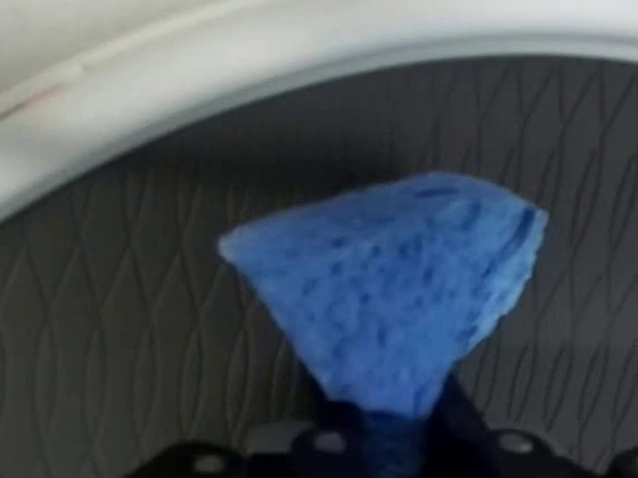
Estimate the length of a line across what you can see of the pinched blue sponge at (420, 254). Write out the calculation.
Real span ≈ 4.5 cm
Opposite edges: (294, 349), (506, 191)
Span in pixels = sqrt((506 - 294)^2 + (349 - 191)^2) = 264 px
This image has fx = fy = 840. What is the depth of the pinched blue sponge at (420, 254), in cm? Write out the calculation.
Depth = focal length * real span / span in pixels = 840 * 4.5 / 264 = 14.3 cm
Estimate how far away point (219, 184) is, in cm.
17.1
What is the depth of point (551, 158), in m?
0.188
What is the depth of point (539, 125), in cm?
18.5
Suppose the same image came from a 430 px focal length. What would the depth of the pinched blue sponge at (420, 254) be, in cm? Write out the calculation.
Depth = focal length * real span / span in pixels = 430 * 4.5 / 264 = 7.3 cm
